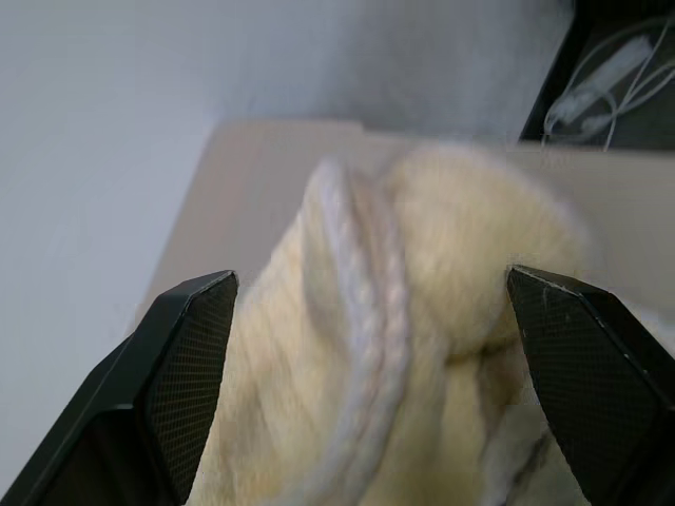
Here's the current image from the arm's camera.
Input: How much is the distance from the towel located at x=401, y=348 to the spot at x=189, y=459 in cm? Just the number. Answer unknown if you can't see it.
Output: 4.7
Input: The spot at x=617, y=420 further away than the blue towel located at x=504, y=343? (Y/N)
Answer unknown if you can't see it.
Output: unknown
